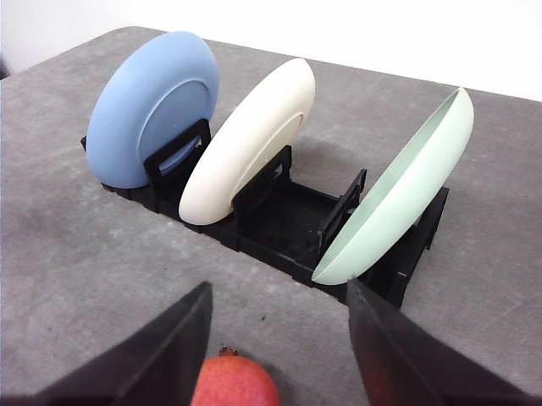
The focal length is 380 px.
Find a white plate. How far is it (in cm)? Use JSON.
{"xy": [246, 153], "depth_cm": 32.4}
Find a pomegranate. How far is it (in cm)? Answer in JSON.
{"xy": [234, 381], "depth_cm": 25.5}
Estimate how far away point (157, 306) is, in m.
0.380
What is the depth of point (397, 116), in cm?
61.3
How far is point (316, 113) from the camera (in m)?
0.634
